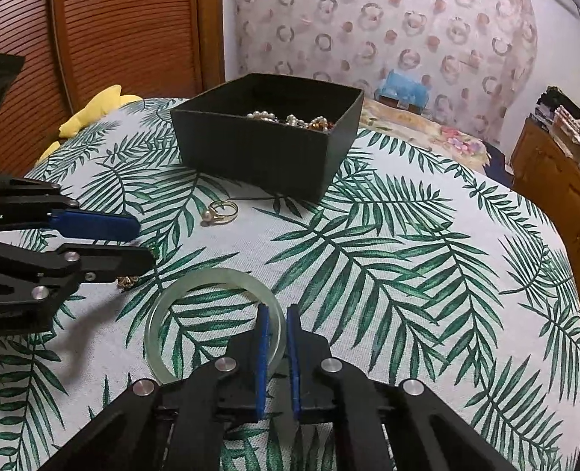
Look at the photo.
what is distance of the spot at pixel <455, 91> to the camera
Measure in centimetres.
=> 141.5 centimetres.
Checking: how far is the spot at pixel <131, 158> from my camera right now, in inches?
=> 9.2 inches.
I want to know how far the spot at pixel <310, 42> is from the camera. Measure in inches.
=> 64.0 inches.
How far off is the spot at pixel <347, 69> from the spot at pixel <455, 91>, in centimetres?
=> 83.0 centimetres.
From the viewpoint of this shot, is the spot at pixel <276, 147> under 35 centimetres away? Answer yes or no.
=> Yes.
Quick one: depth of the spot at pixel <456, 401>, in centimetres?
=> 9.6 centimetres.
